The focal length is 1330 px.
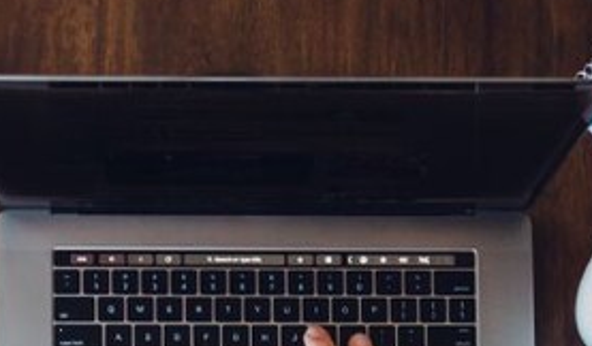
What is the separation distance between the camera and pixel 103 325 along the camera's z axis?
3.28ft

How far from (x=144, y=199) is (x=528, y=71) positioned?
12.9 inches

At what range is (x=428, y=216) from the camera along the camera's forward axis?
3.33 feet

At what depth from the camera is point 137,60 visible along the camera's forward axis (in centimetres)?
107

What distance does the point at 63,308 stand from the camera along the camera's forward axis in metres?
1.00

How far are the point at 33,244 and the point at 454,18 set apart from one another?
0.38 metres

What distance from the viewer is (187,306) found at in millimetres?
1003

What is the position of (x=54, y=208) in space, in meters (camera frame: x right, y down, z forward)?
(-0.18, 0.03, 1.01)

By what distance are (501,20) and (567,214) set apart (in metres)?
0.17

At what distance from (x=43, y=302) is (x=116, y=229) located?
8 cm

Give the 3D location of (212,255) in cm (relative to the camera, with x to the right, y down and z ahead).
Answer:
(-6, 6, 101)

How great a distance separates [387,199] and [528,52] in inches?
7.2

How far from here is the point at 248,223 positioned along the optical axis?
102 cm

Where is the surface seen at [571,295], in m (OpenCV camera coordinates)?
(0.22, 0.10, 1.04)

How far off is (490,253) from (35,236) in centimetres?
35

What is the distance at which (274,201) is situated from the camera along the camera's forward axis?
3.31 feet

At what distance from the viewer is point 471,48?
1082 mm

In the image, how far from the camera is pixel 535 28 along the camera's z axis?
1.08m
